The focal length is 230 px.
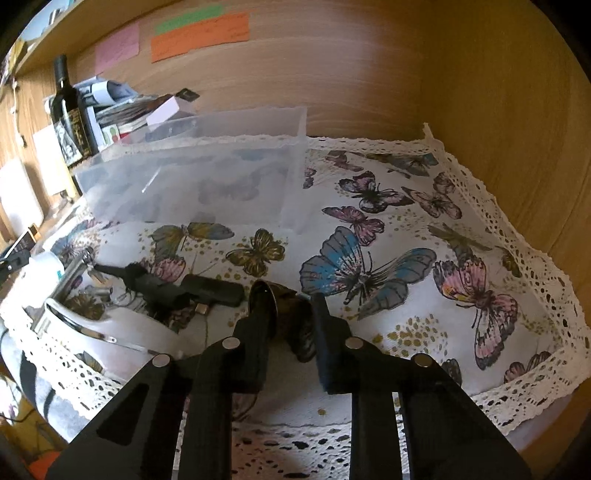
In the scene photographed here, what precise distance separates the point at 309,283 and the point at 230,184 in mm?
93

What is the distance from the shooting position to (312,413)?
0.077 m

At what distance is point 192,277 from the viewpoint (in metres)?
0.143

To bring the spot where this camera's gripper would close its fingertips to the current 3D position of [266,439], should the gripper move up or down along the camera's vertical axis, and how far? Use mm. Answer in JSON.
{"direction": "down", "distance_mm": 44}

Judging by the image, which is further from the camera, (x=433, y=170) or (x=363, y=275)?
(x=433, y=170)

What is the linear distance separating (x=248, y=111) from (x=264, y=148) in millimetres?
161

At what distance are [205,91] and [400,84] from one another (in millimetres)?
360

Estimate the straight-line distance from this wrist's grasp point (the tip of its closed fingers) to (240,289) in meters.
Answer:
0.034

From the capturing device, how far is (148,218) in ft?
0.642

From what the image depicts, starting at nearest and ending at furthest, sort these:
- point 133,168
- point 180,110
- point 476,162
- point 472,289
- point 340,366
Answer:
1. point 340,366
2. point 472,289
3. point 133,168
4. point 476,162
5. point 180,110

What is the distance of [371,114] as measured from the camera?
0.351 m

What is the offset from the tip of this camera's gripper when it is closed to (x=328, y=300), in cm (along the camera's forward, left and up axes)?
(0.5, -2.2, 0.3)

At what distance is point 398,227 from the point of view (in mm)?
183

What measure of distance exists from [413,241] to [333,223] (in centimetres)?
6.8

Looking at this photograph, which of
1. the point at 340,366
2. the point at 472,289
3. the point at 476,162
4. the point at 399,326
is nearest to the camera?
the point at 340,366

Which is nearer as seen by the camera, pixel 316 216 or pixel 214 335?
pixel 214 335

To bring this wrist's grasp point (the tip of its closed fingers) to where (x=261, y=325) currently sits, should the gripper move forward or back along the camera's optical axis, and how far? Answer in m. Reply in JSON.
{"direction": "back", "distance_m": 0.041}

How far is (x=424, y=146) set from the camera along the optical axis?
0.296m

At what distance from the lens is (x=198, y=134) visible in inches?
11.77

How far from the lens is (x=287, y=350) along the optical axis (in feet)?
0.362

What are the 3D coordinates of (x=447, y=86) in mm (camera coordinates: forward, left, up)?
(212, -231, 233)

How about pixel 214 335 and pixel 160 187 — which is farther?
pixel 160 187

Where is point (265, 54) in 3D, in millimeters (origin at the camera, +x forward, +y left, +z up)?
(291, 43, 330)

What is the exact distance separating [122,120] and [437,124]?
20.52 inches

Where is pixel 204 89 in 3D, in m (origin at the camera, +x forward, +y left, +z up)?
(0.334, 0.162, 0.294)

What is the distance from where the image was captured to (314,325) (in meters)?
0.093

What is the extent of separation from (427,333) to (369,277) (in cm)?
5.6
